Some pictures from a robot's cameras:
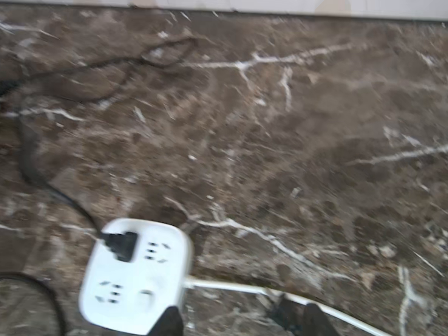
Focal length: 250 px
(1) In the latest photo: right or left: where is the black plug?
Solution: Left
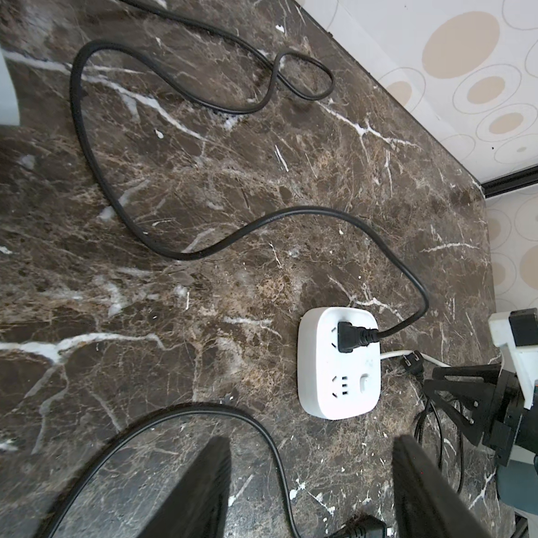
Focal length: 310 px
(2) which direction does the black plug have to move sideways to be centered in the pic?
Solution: Left
